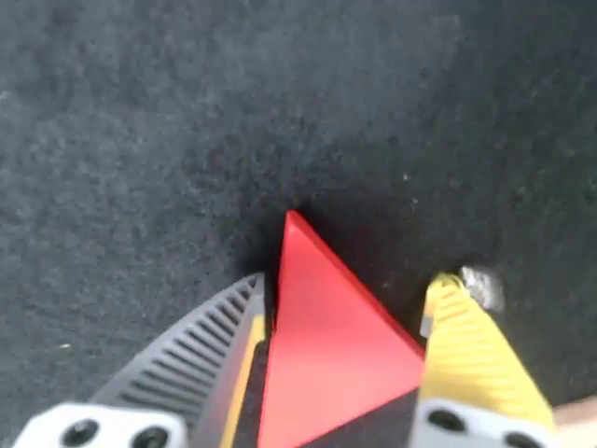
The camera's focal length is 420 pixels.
greater camera distance (pixel (81, 108), the red triangular block at (326, 358))	the red triangular block at (326, 358)
pixel (227, 96) camera range	3 in
pixel (78, 153) range from camera	3 in
measured distance the red triangular block at (326, 358) to pixel (67, 166)	3 in
d(pixel (395, 19), pixel (227, 96))	1 in
depth reading for pixel (67, 166)	3 in
